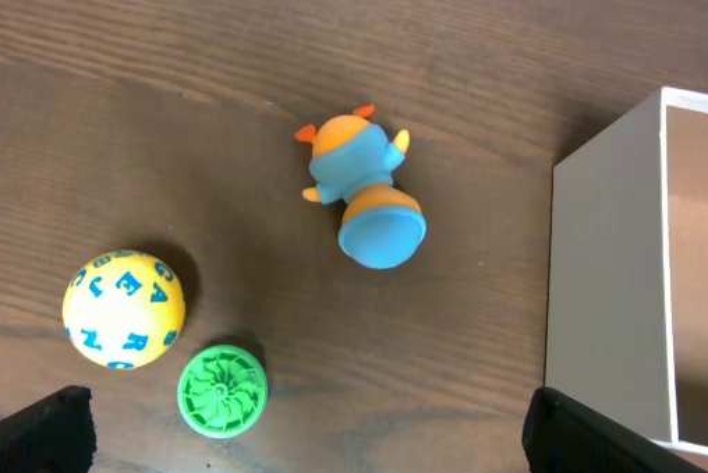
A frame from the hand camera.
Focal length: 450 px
A person stands in front of the camera, facing it. Which of their hands, right or left, is nearer to the green disc near x=223, y=385?
A: right
B: left
A
Suppose a grasp at the current spot misses the green disc near x=223, y=385. Seen from the camera, which side of the green disc near x=223, y=385 did the empty grasp land on, left or right?
A: right
B: left
A
Suppose the image is rotated 180 degrees. Which of the blue toy near x=357, y=159 or the green disc near x=223, y=385 would end up nearer the top edge?
A: the green disc
B: the blue toy
A
If the arm must grab whichever item is horizontally nearer the right edge of the image, which does it take, the blue toy near x=357, y=159 or the yellow lettered ball near x=124, y=302?
A: the blue toy
B: the yellow lettered ball
A
On a mirror-reversed display of this view, which side of the blue toy near x=357, y=159 would the yellow lettered ball near x=124, y=302 show up on, right or left?
A: left
B: right
B
